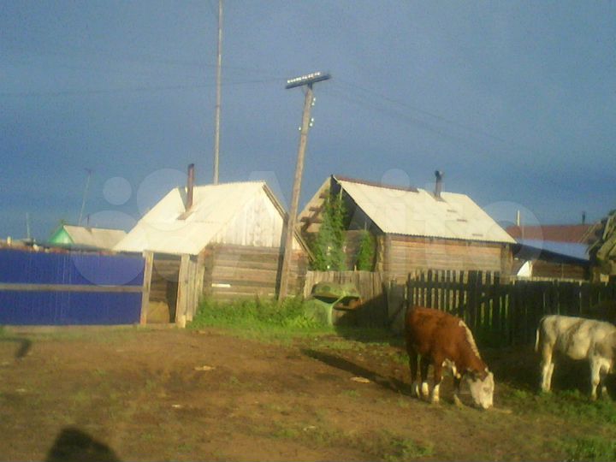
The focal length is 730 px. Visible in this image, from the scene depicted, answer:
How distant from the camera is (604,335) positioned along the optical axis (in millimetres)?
11164

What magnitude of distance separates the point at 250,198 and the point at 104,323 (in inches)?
327

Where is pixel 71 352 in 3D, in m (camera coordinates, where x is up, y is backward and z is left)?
(-2.49, -14.83, 4.83)

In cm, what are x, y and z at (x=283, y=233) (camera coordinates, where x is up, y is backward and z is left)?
(-8, -2647, 89)

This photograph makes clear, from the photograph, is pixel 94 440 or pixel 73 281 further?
pixel 73 281

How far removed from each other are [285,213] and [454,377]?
15.7 meters

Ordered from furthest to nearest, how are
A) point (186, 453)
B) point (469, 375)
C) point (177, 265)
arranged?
1. point (177, 265)
2. point (469, 375)
3. point (186, 453)

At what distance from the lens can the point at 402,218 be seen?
34.3m

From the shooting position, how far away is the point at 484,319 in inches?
700

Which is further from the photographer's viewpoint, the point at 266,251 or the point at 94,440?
the point at 266,251

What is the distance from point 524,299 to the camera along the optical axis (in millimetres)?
16406

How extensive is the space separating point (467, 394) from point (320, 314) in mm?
12514

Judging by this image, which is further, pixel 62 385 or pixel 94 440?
pixel 62 385

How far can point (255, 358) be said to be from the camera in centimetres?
1519

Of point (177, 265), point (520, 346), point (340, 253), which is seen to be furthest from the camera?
point (340, 253)

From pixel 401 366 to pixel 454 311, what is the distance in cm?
442

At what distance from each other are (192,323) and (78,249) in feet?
13.6

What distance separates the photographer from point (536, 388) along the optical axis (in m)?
12.2

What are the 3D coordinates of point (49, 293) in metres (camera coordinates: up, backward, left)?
(-1.54, -18.06, 6.44)

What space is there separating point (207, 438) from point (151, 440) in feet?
2.09

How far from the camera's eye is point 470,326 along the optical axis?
59.6 feet

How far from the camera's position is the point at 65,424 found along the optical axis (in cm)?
859

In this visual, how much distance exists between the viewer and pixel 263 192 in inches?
1041
